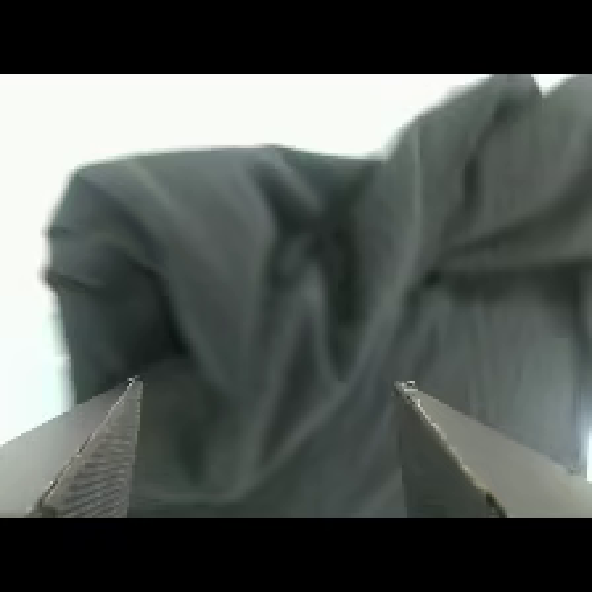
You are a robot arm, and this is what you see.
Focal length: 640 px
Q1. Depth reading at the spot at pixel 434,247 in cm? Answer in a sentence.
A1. The range from the camera to the spot at pixel 434,247 is 39.6 cm.

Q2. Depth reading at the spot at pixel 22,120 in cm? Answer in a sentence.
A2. The range from the camera to the spot at pixel 22,120 is 24.3 cm.

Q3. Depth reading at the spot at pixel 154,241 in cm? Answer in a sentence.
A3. The range from the camera to the spot at pixel 154,241 is 28.0 cm.

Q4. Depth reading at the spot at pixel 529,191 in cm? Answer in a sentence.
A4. The range from the camera to the spot at pixel 529,191 is 44.2 cm.

